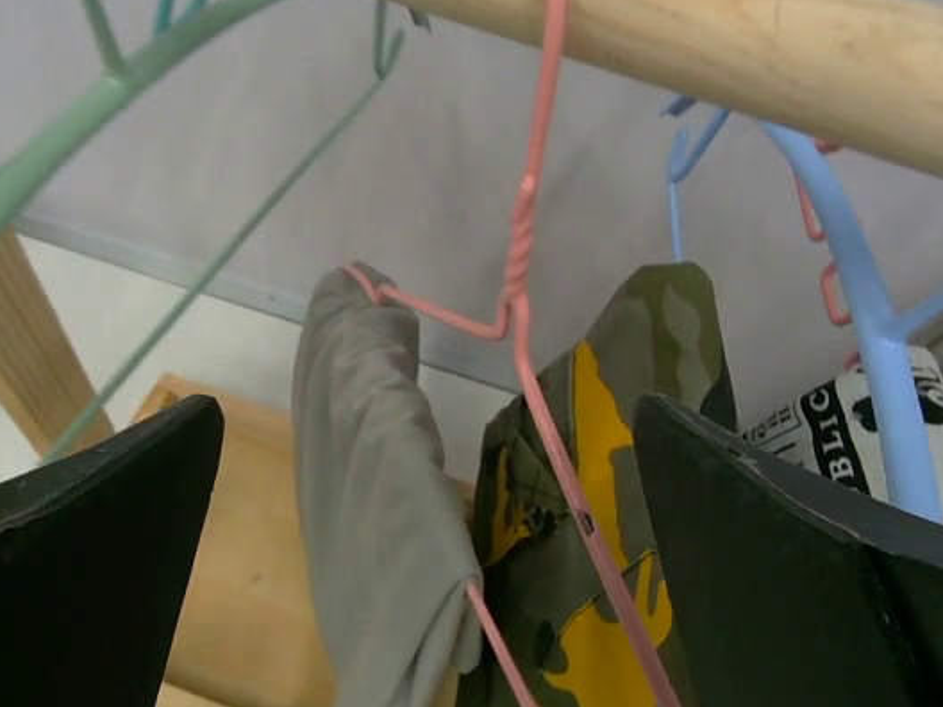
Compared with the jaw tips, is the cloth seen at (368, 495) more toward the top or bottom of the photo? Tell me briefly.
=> The cloth seen at (368, 495) is closer to the bottom edge than the jaw tips.
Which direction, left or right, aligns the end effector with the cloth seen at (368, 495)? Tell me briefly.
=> It's left for the cloth seen at (368, 495).
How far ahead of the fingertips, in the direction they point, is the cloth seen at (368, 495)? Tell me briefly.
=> Something like 6.0 cm.
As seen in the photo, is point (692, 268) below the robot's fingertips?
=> No.
